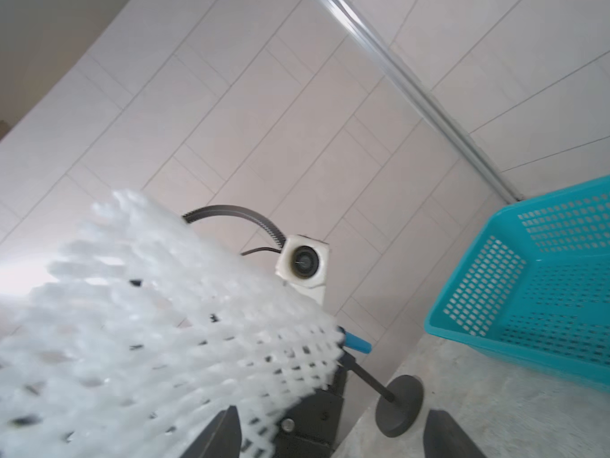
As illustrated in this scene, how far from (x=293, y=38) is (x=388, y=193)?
396 millimetres

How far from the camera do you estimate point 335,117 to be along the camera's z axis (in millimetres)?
725

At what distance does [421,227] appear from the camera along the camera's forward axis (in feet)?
2.38

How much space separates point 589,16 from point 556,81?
3.89 inches

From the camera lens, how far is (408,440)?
1.590 feet

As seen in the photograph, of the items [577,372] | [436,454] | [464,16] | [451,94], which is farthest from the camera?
[451,94]

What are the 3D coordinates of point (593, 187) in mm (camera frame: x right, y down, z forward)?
(383, -51, 370)

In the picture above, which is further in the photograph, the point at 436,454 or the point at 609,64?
the point at 609,64

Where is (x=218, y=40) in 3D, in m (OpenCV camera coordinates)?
(-0.187, -0.387, 0.719)

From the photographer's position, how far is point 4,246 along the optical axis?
27.20 inches

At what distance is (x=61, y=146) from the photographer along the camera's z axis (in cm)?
70.2

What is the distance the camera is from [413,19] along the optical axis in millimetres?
594

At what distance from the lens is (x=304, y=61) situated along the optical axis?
2.373 feet

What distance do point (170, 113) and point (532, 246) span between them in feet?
2.54

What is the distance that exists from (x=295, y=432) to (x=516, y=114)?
2.131 ft

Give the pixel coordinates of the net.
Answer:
(123, 338)

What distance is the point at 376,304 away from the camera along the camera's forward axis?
71.8 cm

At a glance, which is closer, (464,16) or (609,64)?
(609,64)
